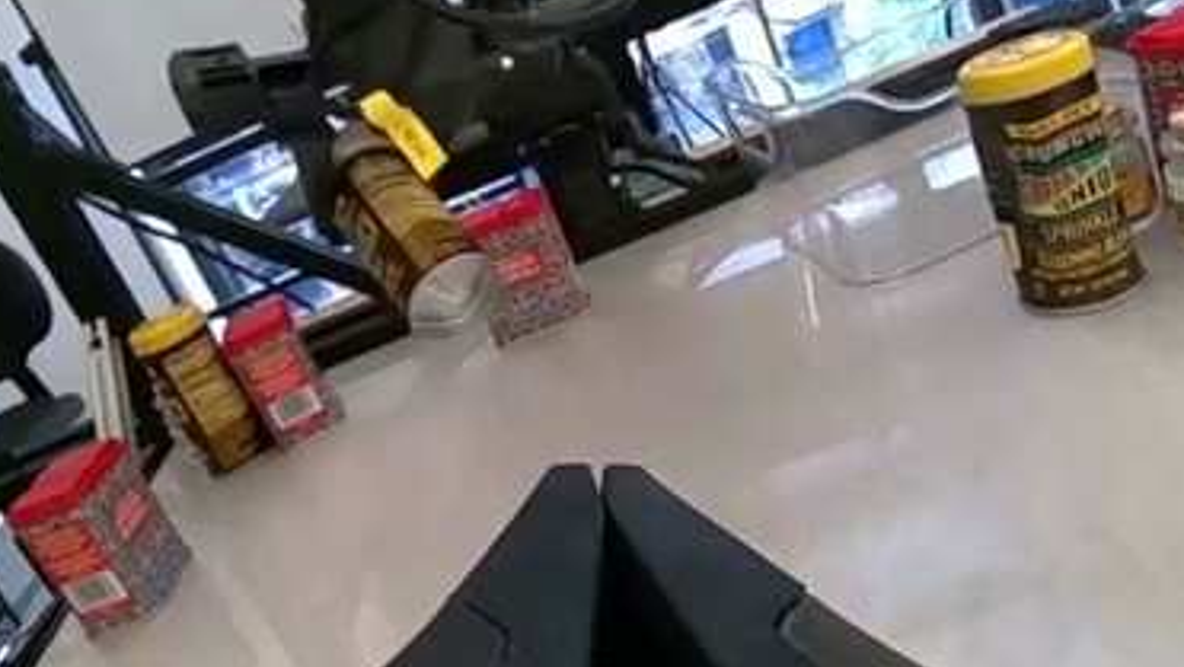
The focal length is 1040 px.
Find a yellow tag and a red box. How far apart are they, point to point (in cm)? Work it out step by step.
Yellow tag: at (384, 110), depth ≈ 48.0 cm
Red box: at (87, 518), depth ≈ 51.8 cm
Offset in the image plane ≈ 25.0 cm
Depth offset = 51.8 - 48.0 = 3.8 cm
Straight-line distance = sqrt(offset in the image plane^2 + depth offset^2) = sqrt(25.0^2 + 3.8^2) = 25.3 cm
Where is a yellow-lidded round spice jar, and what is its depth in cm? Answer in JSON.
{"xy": [1032, 78], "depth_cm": 39.7}
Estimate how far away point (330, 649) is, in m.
0.443
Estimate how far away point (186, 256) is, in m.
0.784
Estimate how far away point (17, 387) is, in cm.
226.0
